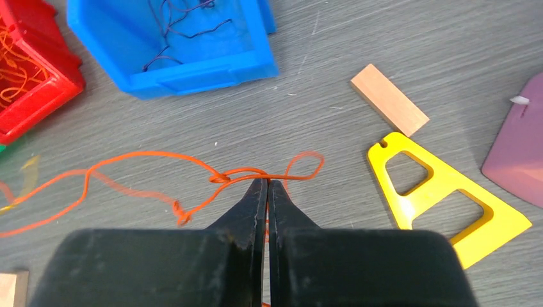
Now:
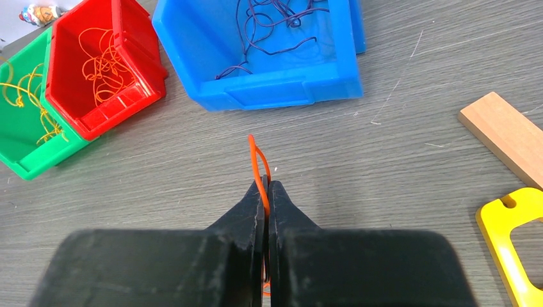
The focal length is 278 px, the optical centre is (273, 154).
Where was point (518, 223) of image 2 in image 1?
[389, 156]
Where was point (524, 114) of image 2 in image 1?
[390, 78]
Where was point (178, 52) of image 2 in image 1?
[103, 51]
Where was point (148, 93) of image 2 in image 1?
[68, 87]
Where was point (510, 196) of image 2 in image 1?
[383, 139]
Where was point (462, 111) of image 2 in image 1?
[352, 80]
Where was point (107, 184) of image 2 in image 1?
[43, 185]
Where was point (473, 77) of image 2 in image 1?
[358, 51]
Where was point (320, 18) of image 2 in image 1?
[232, 0]
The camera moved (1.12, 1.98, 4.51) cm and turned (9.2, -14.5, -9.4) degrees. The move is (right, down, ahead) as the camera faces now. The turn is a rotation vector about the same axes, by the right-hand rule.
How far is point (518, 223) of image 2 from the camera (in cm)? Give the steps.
Same point in image 1: (389, 156)
Lens distortion: small
Corrected for the turn = (389, 156) rotated by (-9.2, 14.5, 9.4) degrees = (481, 234)
Disparity in x = 481 − 518 = -37 px
Pixels from centre = 481 − 273 = 208 px
Depth = (focal length × move right − pixels from centre × move ahead) ÷ disparity = (278 × 1.12 − 208 × 4.51) ÷ (-37) = (311.36 − 938.08) ÷ (-37) = -626.72 ÷ (-37) = 16.9 cm
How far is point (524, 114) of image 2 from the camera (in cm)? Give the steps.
Same point in image 1: (390, 78)
Lens distortion: small
Corrected for the turn = (390, 78) rotated by (-9.2, 14.5, 9.4) degrees = (489, 145)
Disparity in x = 489 − 524 = -35 px
Pixels from centre = 489 − 273 = 216 px
Depth = (focal length × move right − pixels from centre × move ahead) ÷ disparity = (278 × 1.12 − 216 × 4.51) ÷ (-35) = (311.36 − 974.16) ÷ (-35) = -662.8 ÷ (-35) = 18.9 cm
